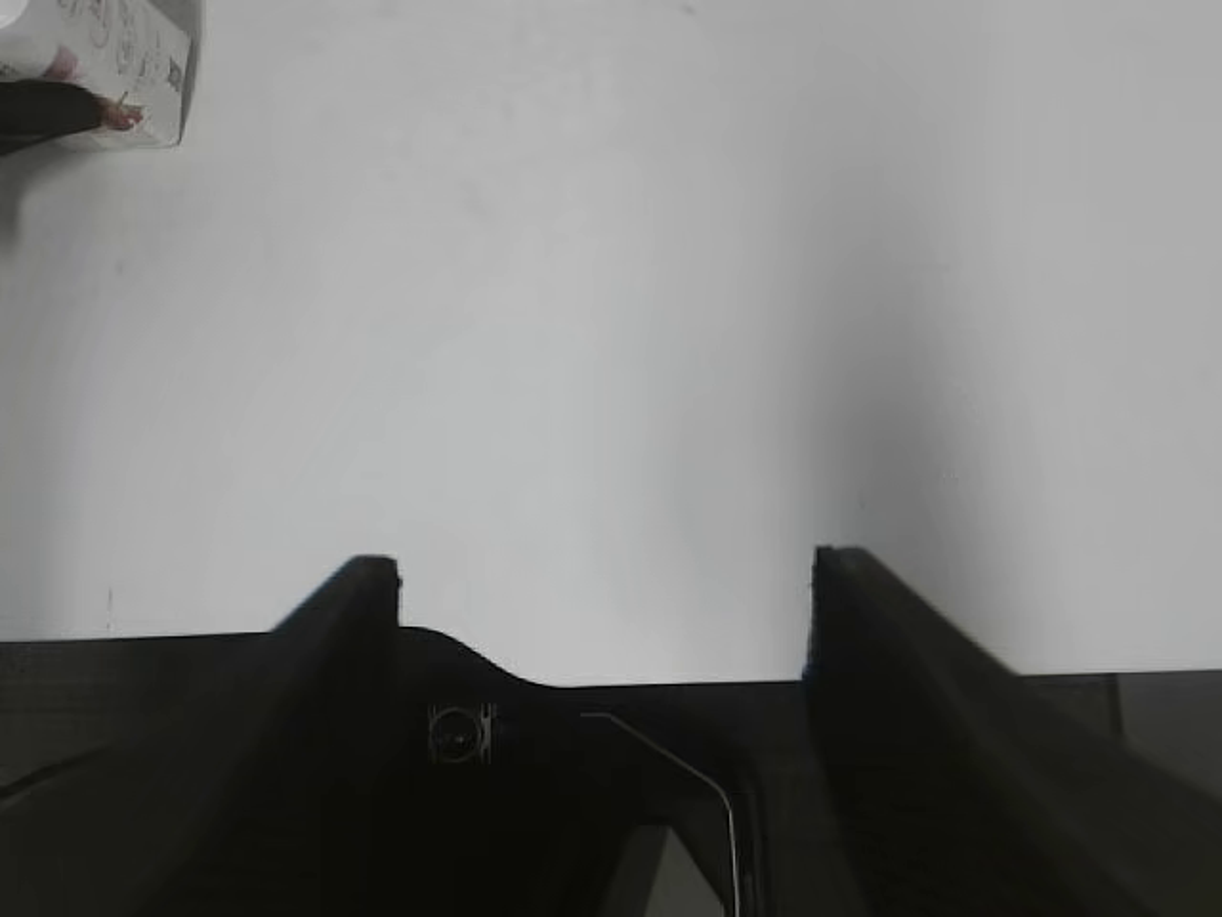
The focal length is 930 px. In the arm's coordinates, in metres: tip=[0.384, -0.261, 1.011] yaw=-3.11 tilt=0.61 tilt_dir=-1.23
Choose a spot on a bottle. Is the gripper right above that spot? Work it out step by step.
Bottle: pixel (105, 58)
Going straight down, the gripper lands at: (725, 580)
Gap right in the image ≈ -0.226 m
Gap up in the image ≈ 0.199 m
Image right, in the arm's axes = (cos(yaw), sin(yaw)) = (cos(-3.11), sin(-3.11)) = (-1.000, -0.032)
Image up, in the arm's axes = (-sin(yaw), cos(yaw)) = (0.032, -1.000)
Move = gap right × image right + gap up × image up = -0.226 × (-1.000, -0.032) + 0.199 × (0.032, -1.000) = (0.232, -0.192) m
Target = tip + move = (0.384, -0.261) + (0.232, -0.192) = (0.616, -0.453) m
Length of the move = √(0.232² + (-0.192)²) = 0.301 m
Lined up (within 0.02 m)? 0.301 ≥ 0.02, so no
